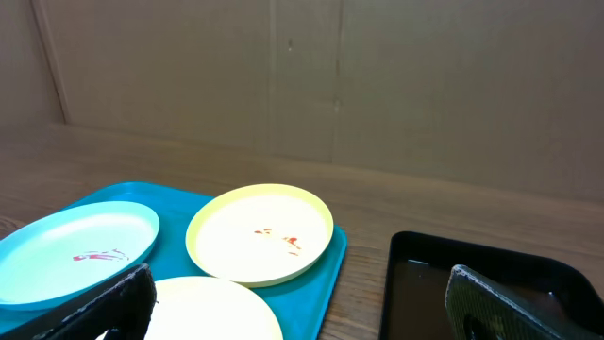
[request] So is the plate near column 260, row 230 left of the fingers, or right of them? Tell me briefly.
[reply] Looks like left.
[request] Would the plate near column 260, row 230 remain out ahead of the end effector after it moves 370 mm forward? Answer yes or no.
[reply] No.
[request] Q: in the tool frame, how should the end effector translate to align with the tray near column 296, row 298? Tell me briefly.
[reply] Go 4 mm to the left and 184 mm down.
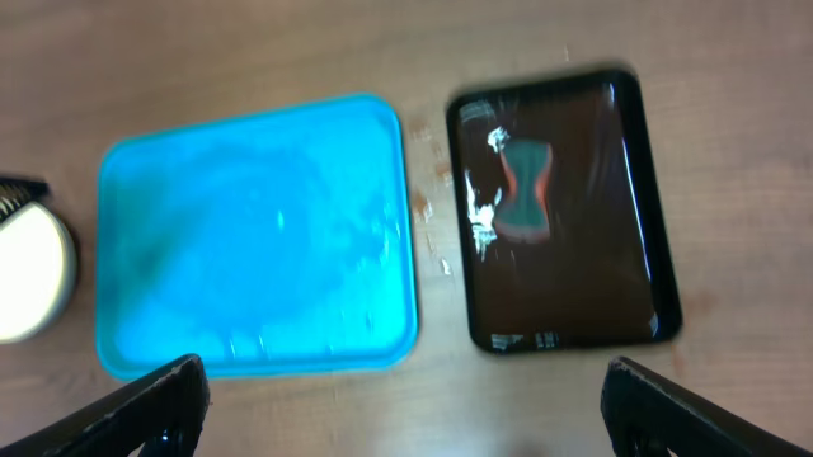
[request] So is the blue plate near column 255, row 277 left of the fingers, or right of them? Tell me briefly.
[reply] Looks like left.
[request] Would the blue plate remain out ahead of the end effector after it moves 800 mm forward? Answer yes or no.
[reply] No.
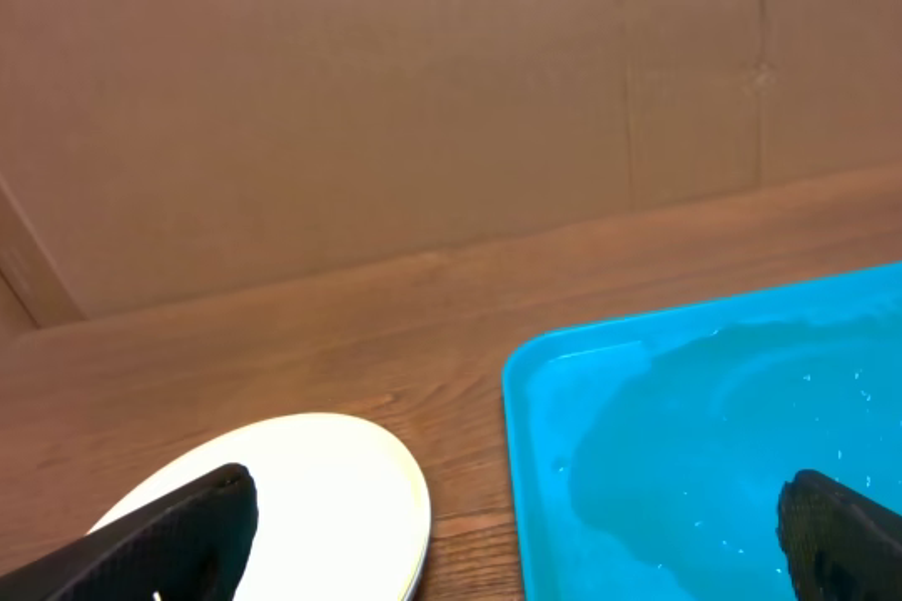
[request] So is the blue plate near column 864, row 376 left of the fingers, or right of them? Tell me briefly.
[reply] Looks like right.
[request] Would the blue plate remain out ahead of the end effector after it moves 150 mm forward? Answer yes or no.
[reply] Yes.
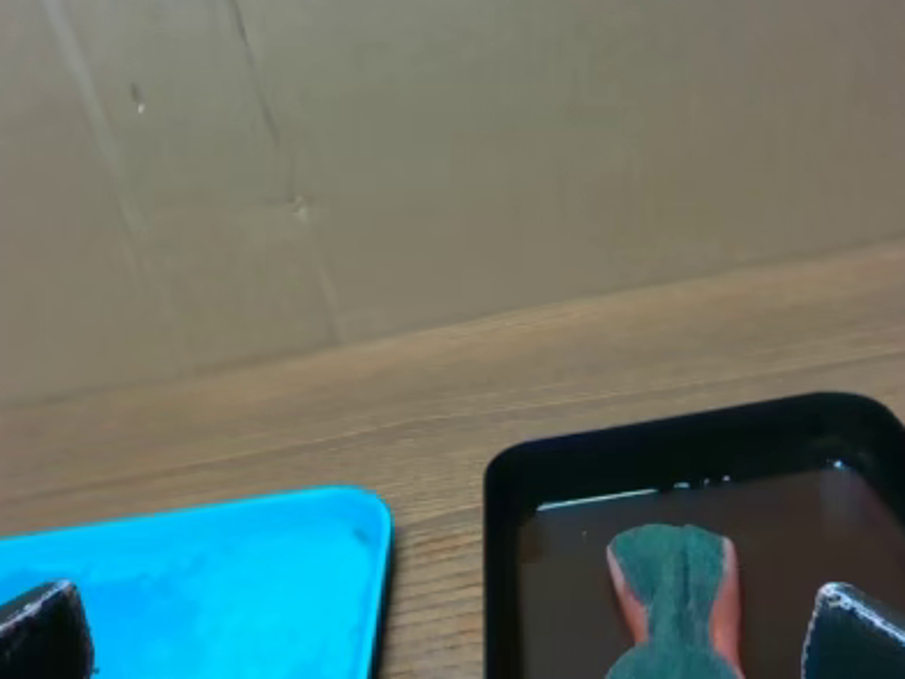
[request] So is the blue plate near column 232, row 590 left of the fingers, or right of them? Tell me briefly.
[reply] Looks like left.
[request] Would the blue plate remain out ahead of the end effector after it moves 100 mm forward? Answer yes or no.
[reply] Yes.
